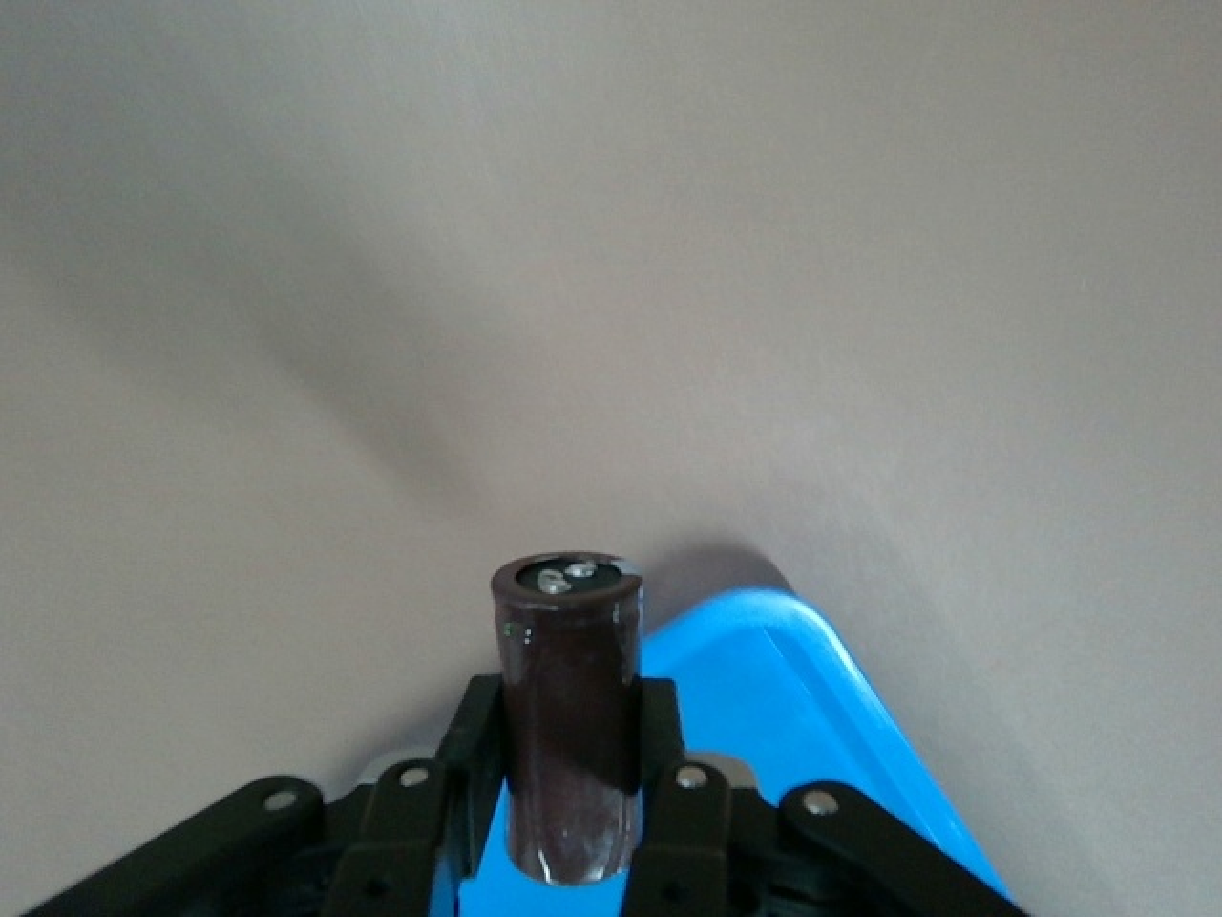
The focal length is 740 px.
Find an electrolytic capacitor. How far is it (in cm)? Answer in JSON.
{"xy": [569, 717], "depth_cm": 13.8}
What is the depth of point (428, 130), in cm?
26.2
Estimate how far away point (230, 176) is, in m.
0.263
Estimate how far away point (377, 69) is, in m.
0.257
